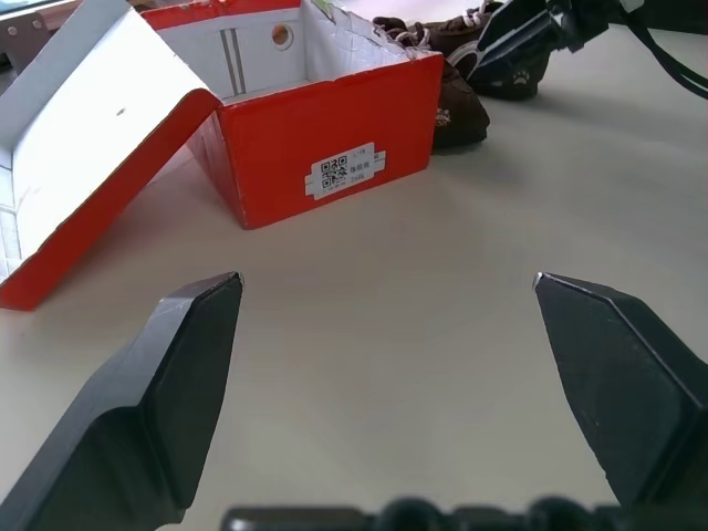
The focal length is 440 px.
How far would I have to move to get from the shoebox at pixel (x=321, y=144) to the point at (x=664, y=493) in a straight line (millimetres)? Answer in JSON.
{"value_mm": 218}
Say how far the point at (x=208, y=305) is from the point at (x=96, y=212). Give it in millimetres. Answer in JSON.
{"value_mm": 167}
What's the depth to the point at (x=664, y=493) (millimetres)? Answer in JSON.
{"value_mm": 64}
Find out if the shoebox at pixel (x=321, y=144) is farther than 200 mm from the camera
Answer in JSON.
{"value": true}
How far would I have to move to get from the point at (x=221, y=370) to the point at (x=21, y=142) in a straight line (millimetres)? Answer in JSON.
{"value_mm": 357}
Which is nearer to us in this shot, the point at (x=96, y=212) or the point at (x=221, y=370)? Answer in JSON.
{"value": "point at (x=221, y=370)"}
Does the camera see the point at (x=21, y=142) at a greater distance than the point at (x=218, y=262)? Answer in JSON.
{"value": true}
